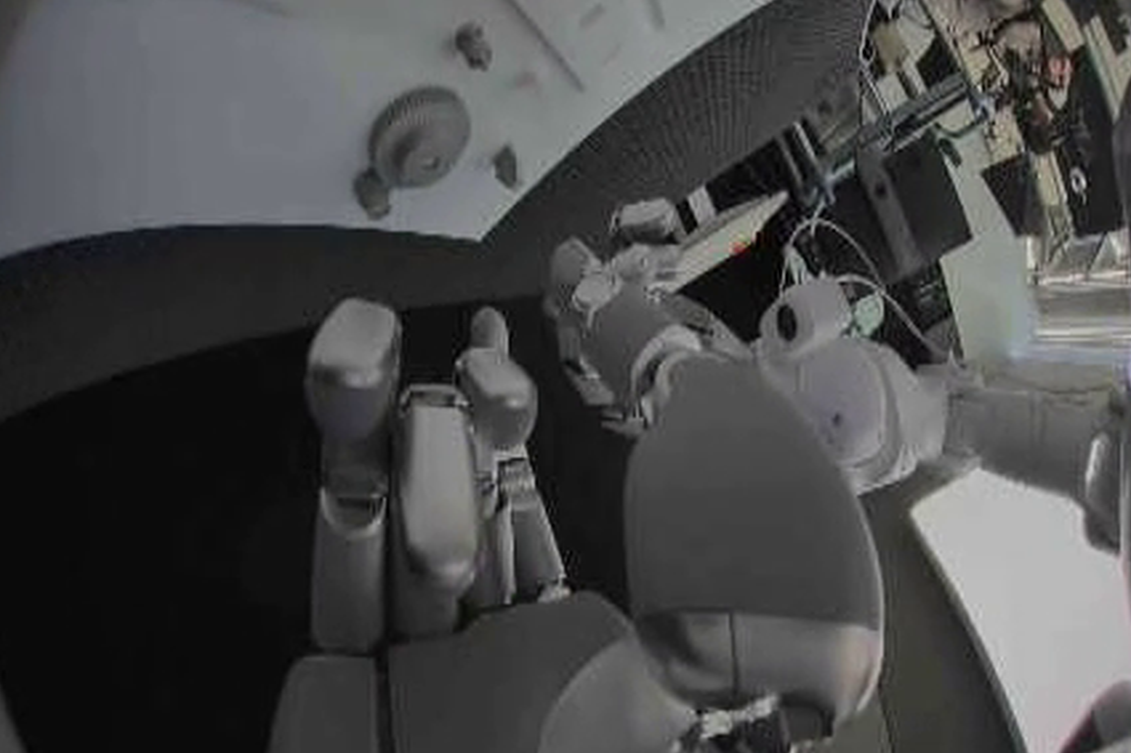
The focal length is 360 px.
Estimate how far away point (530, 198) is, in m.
0.342
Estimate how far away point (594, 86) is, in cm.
22.6
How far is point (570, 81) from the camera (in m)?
0.211
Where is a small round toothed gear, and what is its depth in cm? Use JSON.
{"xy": [419, 139], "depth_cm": 16.6}
